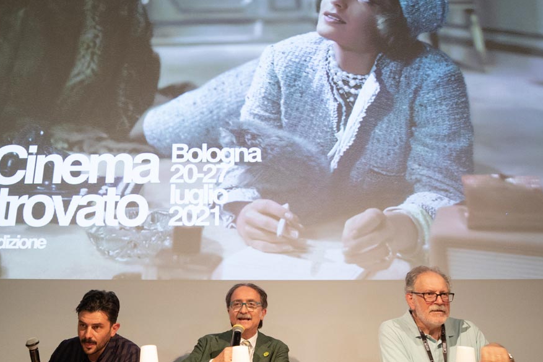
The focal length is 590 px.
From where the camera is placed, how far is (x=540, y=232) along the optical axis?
3.37 metres

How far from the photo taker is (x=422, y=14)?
149 inches

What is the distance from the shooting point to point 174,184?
353 cm

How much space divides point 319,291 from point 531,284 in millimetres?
1243

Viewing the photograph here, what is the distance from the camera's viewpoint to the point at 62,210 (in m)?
3.51

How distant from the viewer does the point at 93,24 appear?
12.8ft

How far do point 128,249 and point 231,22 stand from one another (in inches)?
63.2

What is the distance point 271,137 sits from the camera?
3.59 metres

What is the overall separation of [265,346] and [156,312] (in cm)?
93

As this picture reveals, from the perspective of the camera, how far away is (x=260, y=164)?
11.6 feet

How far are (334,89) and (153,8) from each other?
133 cm

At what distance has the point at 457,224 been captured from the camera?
11.2ft

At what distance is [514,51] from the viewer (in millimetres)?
3770

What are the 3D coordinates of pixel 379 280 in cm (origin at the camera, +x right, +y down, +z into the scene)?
(63, 58, 341)

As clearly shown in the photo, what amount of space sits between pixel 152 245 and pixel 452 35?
90.8 inches

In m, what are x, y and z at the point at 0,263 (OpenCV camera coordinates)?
(-1.56, 0.48, 3.44)

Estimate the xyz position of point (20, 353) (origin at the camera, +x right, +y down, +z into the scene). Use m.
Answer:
(-1.44, 0.99, 3.41)

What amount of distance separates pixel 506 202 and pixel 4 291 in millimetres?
2992
